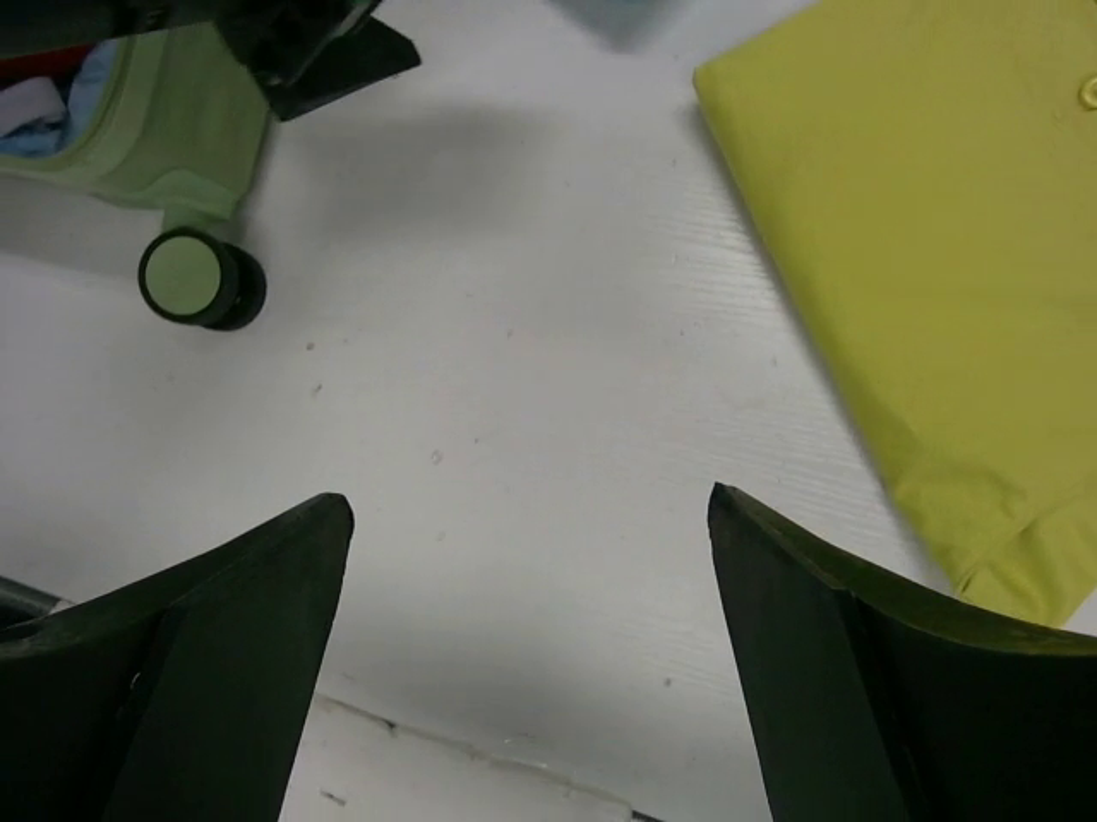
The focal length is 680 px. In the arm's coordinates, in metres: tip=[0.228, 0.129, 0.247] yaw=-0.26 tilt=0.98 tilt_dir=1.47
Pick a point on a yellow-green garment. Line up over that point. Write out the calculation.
Yellow-green garment: pixel (926, 223)
Where the gripper would land: (645, 484)
Error right in the image ≈ 0.138 m
Error up in the image ≈ 0.120 m
Image right, in the arm's axes = (cos(yaw), sin(yaw)) = (cos(-0.26), sin(-0.26)) = (0.966, -0.257)
Image up, in the arm's axes = (-sin(yaw), cos(yaw)) = (0.257, 0.966)
Move = error right * image right + error up * image up = 0.138 * (0.966, -0.257) + 0.120 * (0.257, 0.966) = (0.164, 0.080) m
Goal = tip + move = (0.228, 0.129) + (0.164, 0.080) = (0.392, 0.209) m
Distance to move = sqrt(0.164^2 + 0.080^2) = 0.182 m
Lined up to begin with (within 0.02 m)? 0.182 >= 0.02, so no
